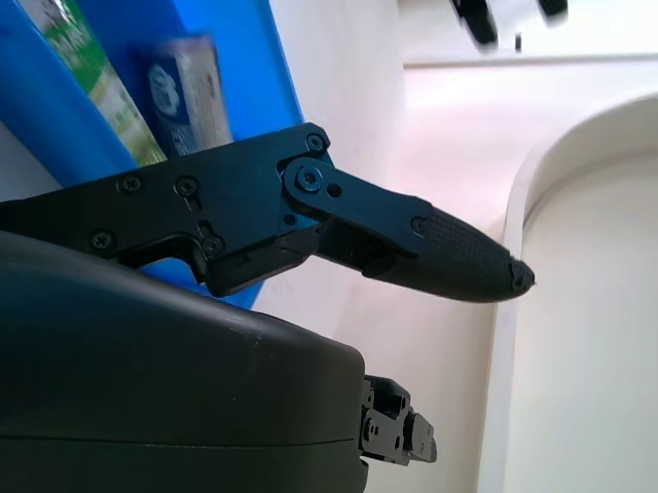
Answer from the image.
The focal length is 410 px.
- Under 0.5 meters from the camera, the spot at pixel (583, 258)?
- no
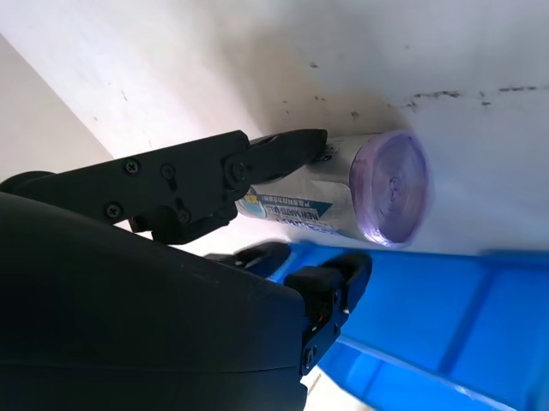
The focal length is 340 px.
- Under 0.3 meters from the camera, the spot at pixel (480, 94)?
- yes
